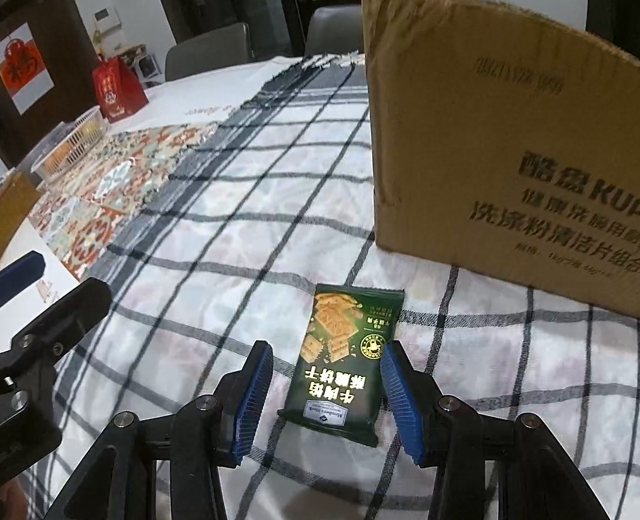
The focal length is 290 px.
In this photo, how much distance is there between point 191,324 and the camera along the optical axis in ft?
0.60

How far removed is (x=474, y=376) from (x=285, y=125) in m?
0.32

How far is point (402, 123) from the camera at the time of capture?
0.11m

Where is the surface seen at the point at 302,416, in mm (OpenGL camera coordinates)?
(-9, -76, -128)

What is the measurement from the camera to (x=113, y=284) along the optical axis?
22.3cm

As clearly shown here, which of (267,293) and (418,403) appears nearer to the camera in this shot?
(418,403)

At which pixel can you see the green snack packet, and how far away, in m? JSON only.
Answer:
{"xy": [344, 362], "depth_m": 0.140}

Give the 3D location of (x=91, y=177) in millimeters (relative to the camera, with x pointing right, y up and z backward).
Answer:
(-431, 159, -406)

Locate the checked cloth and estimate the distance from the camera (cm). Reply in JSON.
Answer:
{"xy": [237, 209], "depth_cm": 24.3}

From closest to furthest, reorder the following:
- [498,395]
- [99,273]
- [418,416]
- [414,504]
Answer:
[418,416] → [414,504] → [498,395] → [99,273]

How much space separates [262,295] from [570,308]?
0.21 metres

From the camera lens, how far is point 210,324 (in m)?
0.18

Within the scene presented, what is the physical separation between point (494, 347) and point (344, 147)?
220 millimetres

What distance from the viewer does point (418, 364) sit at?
0.473ft

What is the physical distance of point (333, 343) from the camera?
14.8 cm

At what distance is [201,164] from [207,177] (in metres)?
0.04

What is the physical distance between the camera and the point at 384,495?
0.11 meters

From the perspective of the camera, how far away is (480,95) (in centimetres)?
8.1

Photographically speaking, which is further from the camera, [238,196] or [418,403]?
[238,196]
